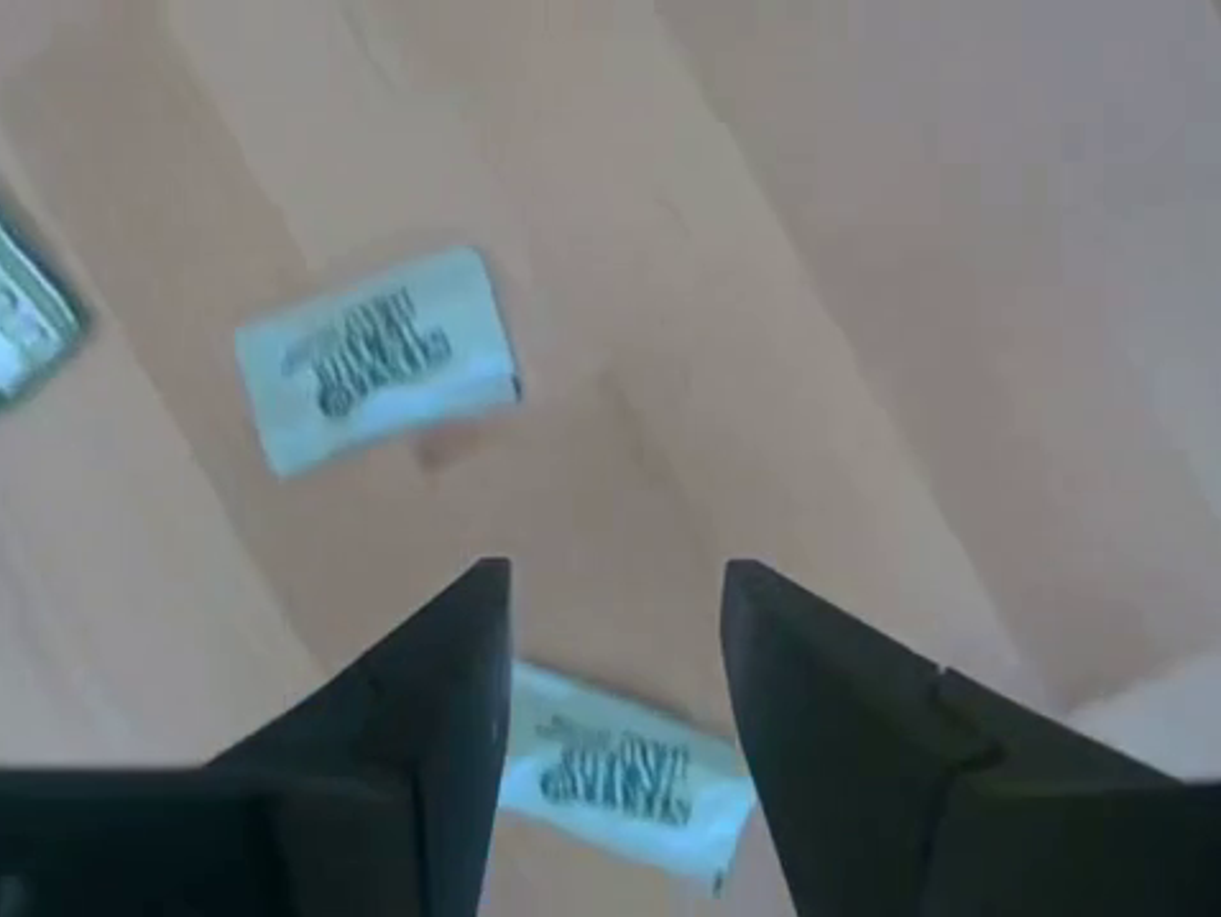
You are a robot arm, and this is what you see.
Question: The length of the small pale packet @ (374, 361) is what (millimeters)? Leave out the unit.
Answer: 60

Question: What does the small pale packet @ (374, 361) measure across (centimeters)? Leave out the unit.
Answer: 3.3

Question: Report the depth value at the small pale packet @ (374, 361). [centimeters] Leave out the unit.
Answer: 18.4

